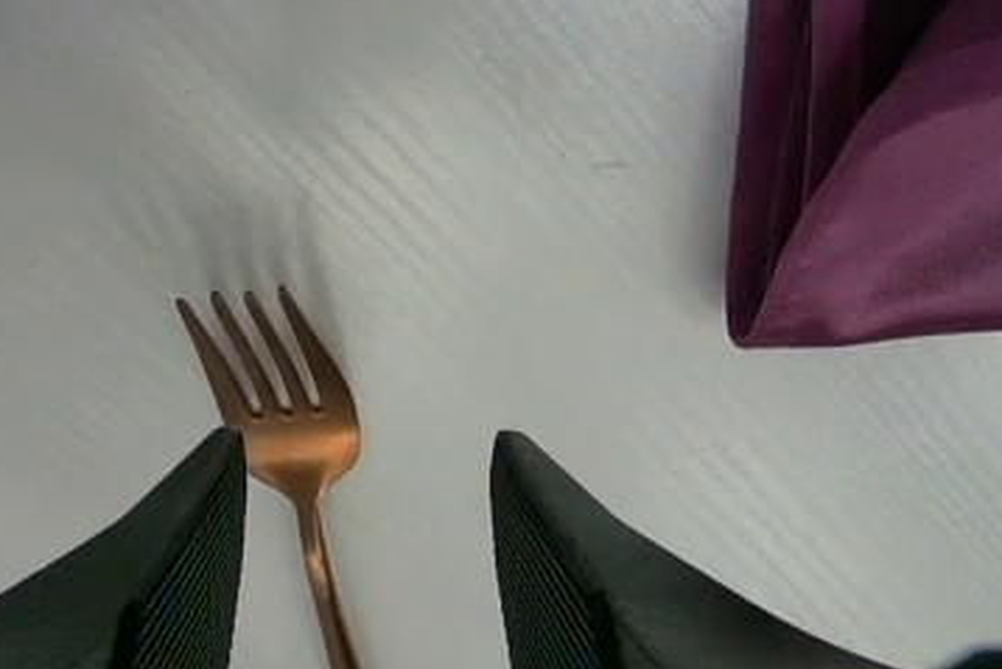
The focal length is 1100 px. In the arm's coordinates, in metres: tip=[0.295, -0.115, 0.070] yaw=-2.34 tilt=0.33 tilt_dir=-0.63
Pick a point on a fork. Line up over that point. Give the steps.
Fork: at (303, 440)
Where the gripper would land: (382, 249)
Gap right in the picture ≈ -0.016 m
Gap up in the picture ≈ -0.041 m
Picture right, in the arm's axes = (cos(yaw), sin(yaw)) = (cos(-2.34), sin(-2.34)) = (-0.696, -0.718)
Picture up, in the arm's axes = (-sin(yaw), cos(yaw)) = (0.718, -0.696)
Move = gap right × picture right + gap up × picture up = -0.016 × (-0.696, -0.718) + (-0.041) × (0.718, -0.696) = (-0.018, 0.040) m
New position = tip + move = (0.295, -0.115) + (-0.018, 0.040) = (0.277, -0.075) m
Length of the move = √((-0.018)² + 0.040²) = 0.044 m
Lined up before moving (within 0.02 m)? 0.044 ≥ 0.02, so no
